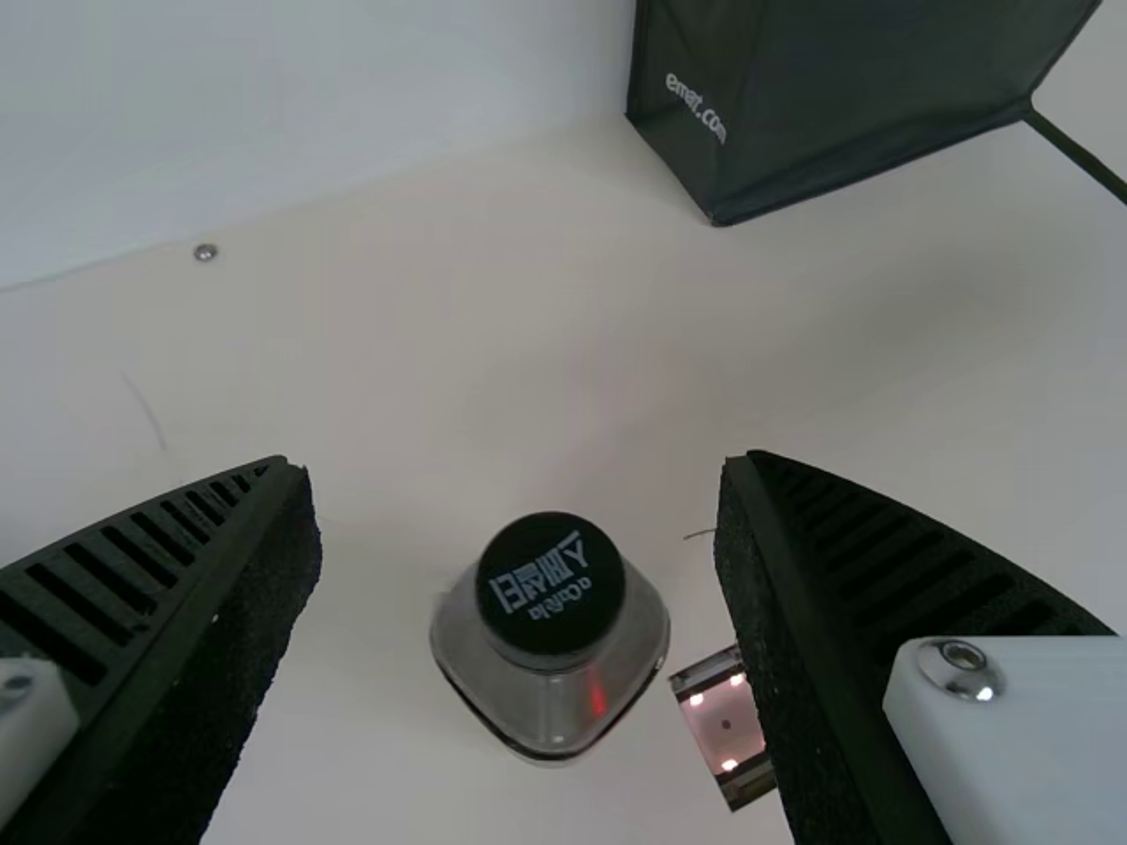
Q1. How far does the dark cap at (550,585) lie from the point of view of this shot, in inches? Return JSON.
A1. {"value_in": 6.9}

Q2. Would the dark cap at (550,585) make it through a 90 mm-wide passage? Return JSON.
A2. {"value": true}

